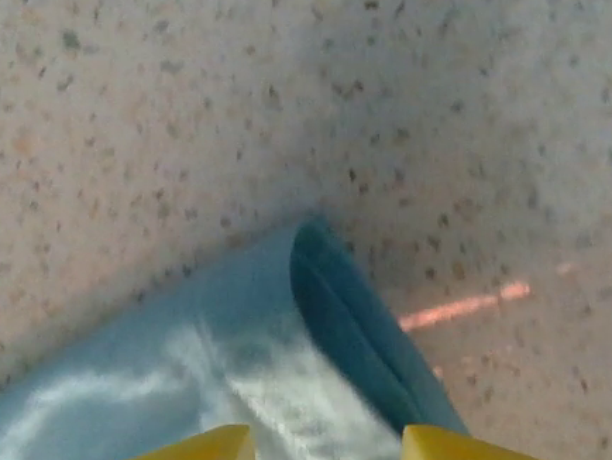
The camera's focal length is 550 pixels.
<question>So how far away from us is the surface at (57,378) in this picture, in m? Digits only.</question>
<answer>0.132</answer>
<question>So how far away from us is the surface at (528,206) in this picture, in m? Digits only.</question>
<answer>0.106</answer>
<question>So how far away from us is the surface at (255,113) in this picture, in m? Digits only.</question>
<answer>0.110</answer>
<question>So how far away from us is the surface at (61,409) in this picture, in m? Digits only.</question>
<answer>0.134</answer>
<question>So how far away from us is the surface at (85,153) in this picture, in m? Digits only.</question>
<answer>0.120</answer>
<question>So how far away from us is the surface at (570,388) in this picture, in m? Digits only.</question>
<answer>0.119</answer>
